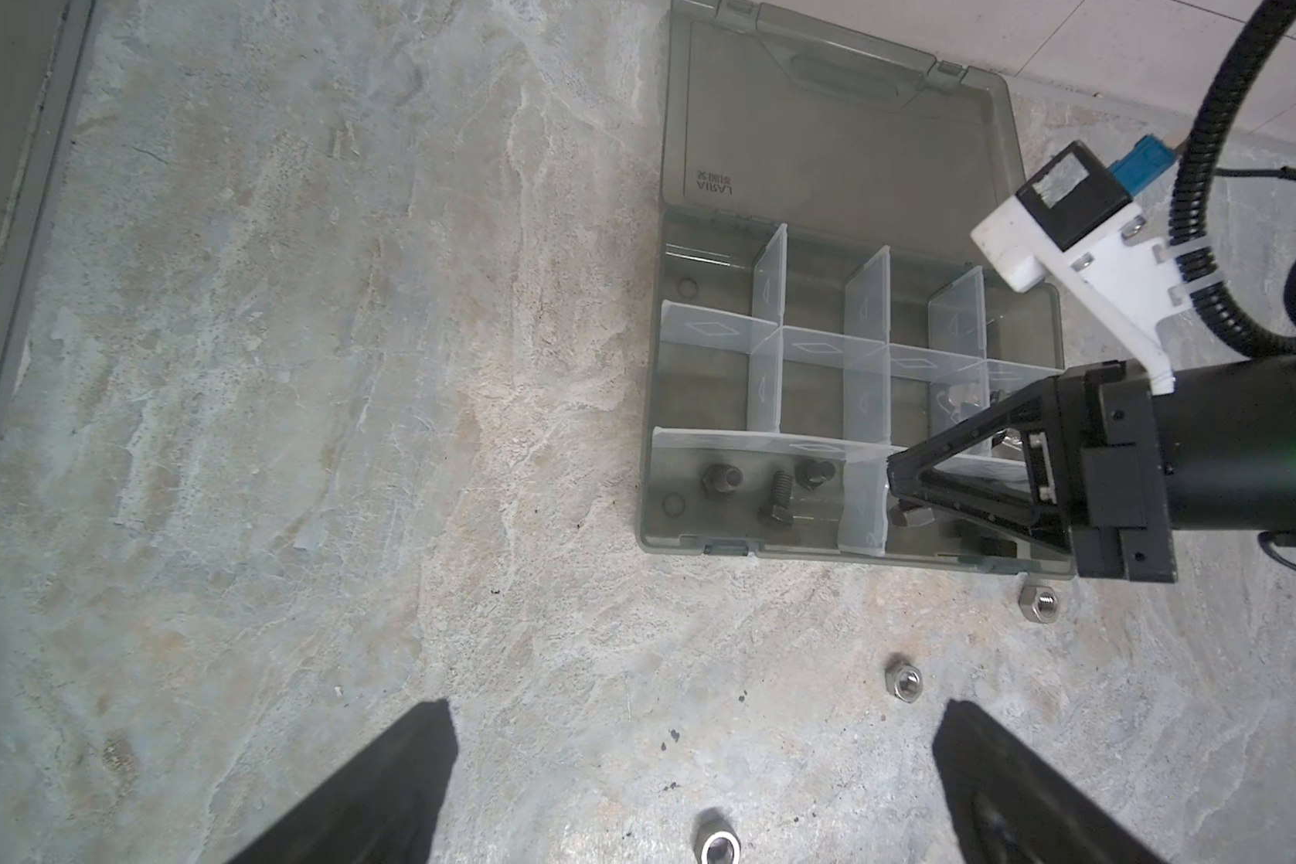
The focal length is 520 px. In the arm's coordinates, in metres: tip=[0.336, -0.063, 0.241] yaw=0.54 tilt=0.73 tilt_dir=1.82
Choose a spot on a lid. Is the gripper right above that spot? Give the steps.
Lid: at (826, 127)
Going straight down, the gripper lands at: (596, 610)
Offset right in the image ≈ 0.171 m
Offset up in the image ≈ 0.345 m
Image right, in the arm's axes = (cos(yaw), sin(yaw)) = (cos(0.54), sin(0.54)) = (0.858, 0.514)
Image up, in the arm's axes = (-sin(yaw), cos(yaw)) = (-0.514, 0.858)
Move = offset right × image right + offset up × image up = 0.171 × (0.858, 0.514) + 0.345 × (-0.514, 0.858) = (-0.031, 0.384) m
New position = tip + move = (0.336, -0.063) + (-0.031, 0.384) = (0.305, 0.321) m
Distance to move = √((-0.031)² + 0.384²) = 0.385 m
Lined up (within 0.02 m)? 0.385 ≥ 0.02, so no
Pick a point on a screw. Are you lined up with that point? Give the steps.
Screw: at (775, 514)
Going straight down, the gripper lands at: (596, 610)
Offset right in the image ≈ 0.110 m
Offset up in the image ≈ 0.053 m
Image right, in the arm's axes = (cos(yaw), sin(yaw)) = (cos(0.54), sin(0.54)) = (0.858, 0.514)
Image up, in the arm's axes = (-sin(yaw), cos(yaw)) = (-0.514, 0.858)
Move = offset right × image right + offset up × image up = 0.110 × (0.858, 0.514) + 0.053 × (-0.514, 0.858) = (0.067, 0.102) m
New position = tip + move = (0.336, -0.063) + (0.067, 0.102) = (0.403, 0.039) m
Distance to move = √(0.067² + 0.102²) = 0.122 m
Lined up (within 0.02 m)? 0.122 ≥ 0.02, so no
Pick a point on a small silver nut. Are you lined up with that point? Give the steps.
Small silver nut: at (1038, 598)
Going straight down, the gripper lands at: (596, 610)
Offset right in the image ≈ 0.322 m
Offset up in the image ≈ -0.002 m
Image right, in the arm's axes = (cos(yaw), sin(yaw)) = (cos(0.54), sin(0.54)) = (0.858, 0.514)
Image up, in the arm's axes = (-sin(yaw), cos(yaw)) = (-0.514, 0.858)
Move = offset right × image right + offset up × image up = 0.322 × (0.858, 0.514) + (-0.002) × (-0.514, 0.858) = (0.277, 0.164) m
New position = tip + move = (0.336, -0.063) + (0.277, 0.164) = (0.613, 0.101) m
Distance to move = √(0.277² + 0.164²) = 0.322 m
Lined up (within 0.02 m)? 0.322 ≥ 0.02, so no
